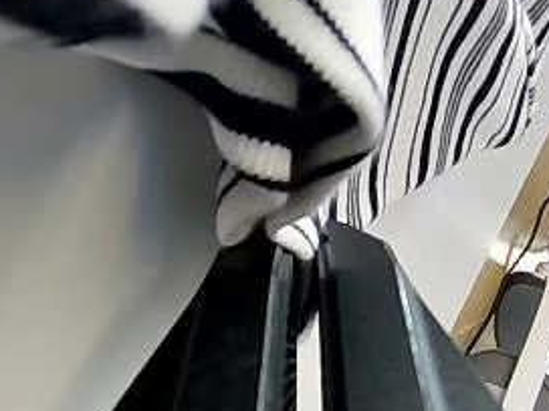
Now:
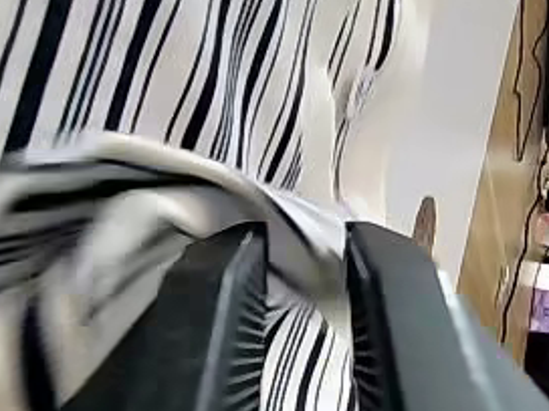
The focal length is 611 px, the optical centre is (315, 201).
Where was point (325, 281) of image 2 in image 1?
moved
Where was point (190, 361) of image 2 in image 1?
on the gripper
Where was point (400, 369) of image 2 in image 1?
on the gripper
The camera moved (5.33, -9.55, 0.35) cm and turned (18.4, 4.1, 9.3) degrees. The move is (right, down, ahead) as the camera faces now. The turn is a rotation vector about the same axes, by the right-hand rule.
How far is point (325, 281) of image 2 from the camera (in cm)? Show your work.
In image 1: it moved, so can't triangulate
Estimated depth: about 11.1 cm
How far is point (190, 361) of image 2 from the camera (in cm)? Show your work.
In image 1: it moves with the camera, so can't triangulate
Estimated depth: about 7.0 cm
